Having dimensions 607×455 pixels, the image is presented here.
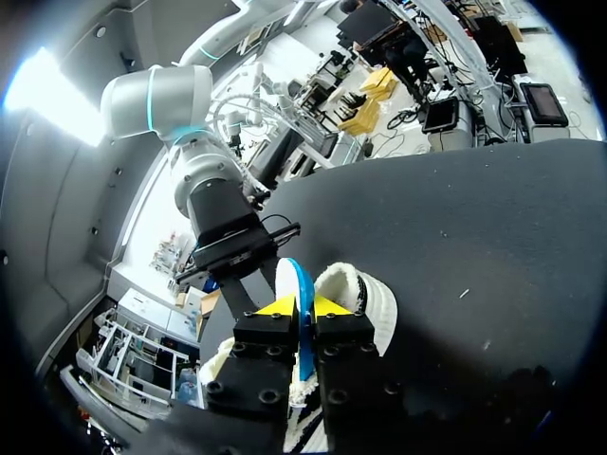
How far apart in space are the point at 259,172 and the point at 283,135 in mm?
389

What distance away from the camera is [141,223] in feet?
11.70

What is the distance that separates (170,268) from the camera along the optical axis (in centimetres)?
401.5

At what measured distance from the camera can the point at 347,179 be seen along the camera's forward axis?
12.51 inches

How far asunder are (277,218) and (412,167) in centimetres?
35.2

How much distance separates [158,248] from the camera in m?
3.86

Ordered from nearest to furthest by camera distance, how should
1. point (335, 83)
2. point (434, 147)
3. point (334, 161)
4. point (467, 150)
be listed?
point (467, 150)
point (434, 147)
point (334, 161)
point (335, 83)

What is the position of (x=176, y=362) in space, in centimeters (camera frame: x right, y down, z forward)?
(-208.1, 226.9, 214.3)

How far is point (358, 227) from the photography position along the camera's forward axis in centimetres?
23.9

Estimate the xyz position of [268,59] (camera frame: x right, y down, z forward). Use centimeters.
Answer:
(-99.0, -444.6, 403.7)

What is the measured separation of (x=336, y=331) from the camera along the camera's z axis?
0.240ft

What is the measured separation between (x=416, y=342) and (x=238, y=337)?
0.13 meters

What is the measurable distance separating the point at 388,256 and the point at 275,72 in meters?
5.75

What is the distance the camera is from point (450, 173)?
0.16 m

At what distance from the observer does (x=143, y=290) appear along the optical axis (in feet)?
10.20

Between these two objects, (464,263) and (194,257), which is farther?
(194,257)

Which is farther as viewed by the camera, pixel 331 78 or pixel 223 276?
pixel 331 78

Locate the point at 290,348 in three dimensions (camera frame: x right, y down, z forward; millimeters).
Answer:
(-6, 51, 70)

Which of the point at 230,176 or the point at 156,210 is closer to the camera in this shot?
the point at 230,176

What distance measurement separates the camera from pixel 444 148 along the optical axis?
0.75 meters

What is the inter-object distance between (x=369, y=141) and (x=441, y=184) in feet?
6.27

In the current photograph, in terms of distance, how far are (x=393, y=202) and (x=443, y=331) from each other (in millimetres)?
147

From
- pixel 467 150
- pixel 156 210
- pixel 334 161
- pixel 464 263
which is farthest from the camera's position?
pixel 156 210
